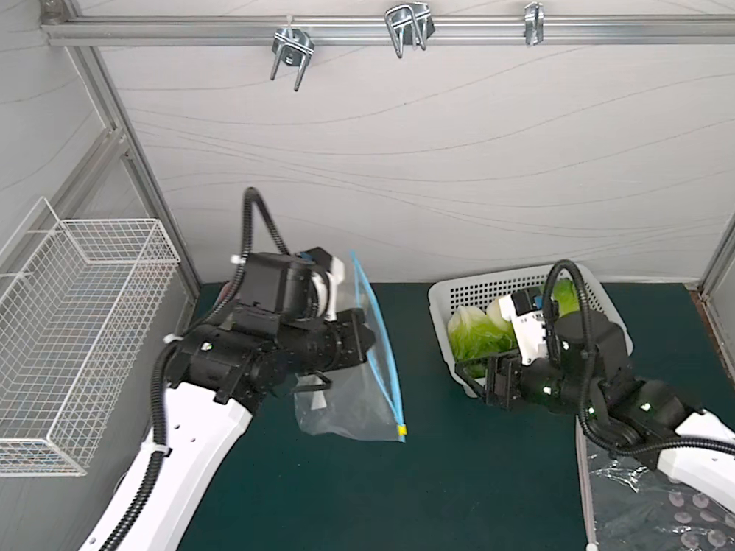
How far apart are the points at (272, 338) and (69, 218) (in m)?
0.489
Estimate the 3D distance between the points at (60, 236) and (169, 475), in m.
0.533
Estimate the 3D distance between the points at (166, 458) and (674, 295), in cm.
112.5
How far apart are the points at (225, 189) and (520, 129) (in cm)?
57.9
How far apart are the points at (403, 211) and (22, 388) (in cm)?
71.1
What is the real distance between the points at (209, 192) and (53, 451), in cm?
65.5
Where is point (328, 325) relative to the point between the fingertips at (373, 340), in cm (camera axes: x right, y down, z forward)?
-4.0, -1.8, -9.9
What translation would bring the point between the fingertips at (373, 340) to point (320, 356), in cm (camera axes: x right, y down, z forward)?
-4.4, 1.7, -12.8
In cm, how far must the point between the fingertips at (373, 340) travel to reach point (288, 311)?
19.9
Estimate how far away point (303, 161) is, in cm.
102.4
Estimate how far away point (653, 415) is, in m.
0.544
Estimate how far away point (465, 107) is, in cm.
93.5
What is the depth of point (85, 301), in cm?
77.3
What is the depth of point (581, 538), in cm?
87.4
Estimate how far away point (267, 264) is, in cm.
51.3
